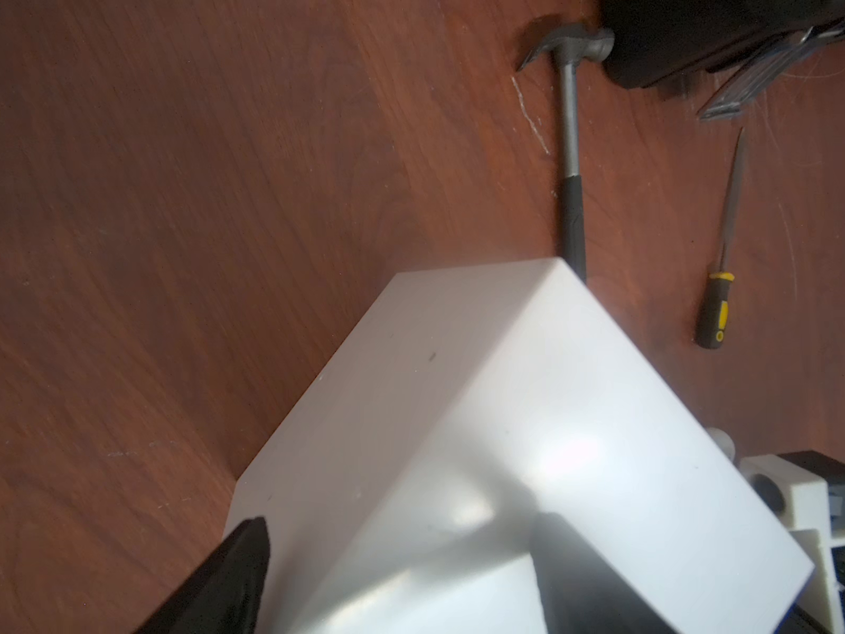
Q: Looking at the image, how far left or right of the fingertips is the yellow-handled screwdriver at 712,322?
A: It comes to 266 millimeters to the right.
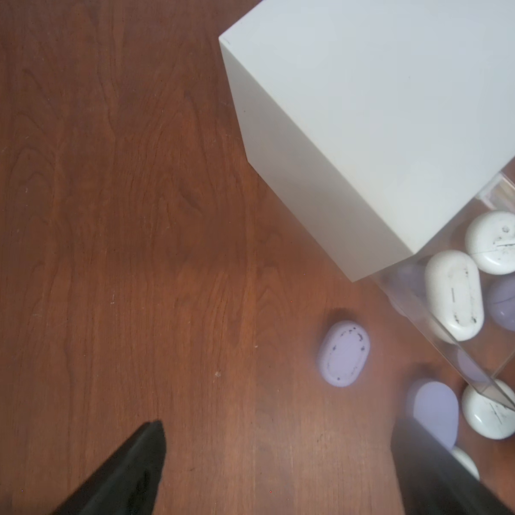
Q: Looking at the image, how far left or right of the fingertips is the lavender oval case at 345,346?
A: It comes to 58 millimeters to the right.
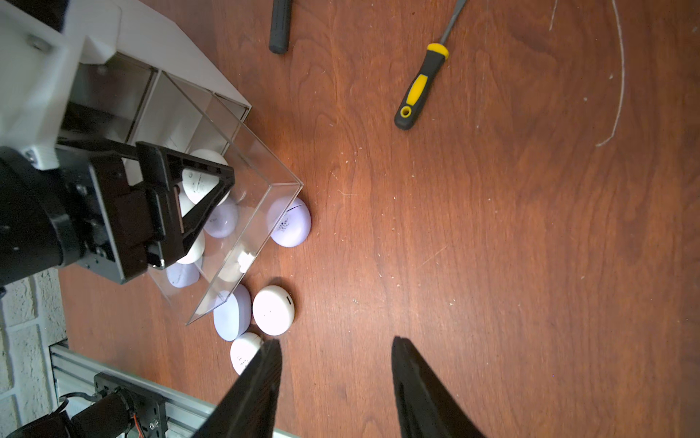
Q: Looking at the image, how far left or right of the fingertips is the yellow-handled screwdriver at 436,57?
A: It comes to 71 millimeters to the right.
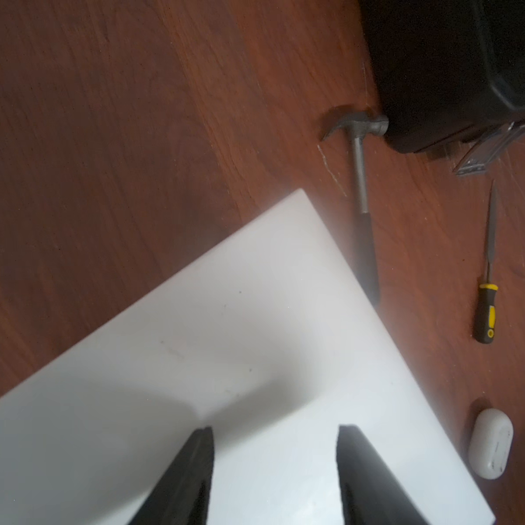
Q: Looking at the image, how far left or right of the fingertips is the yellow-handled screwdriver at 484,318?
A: It comes to 223 millimeters to the right.
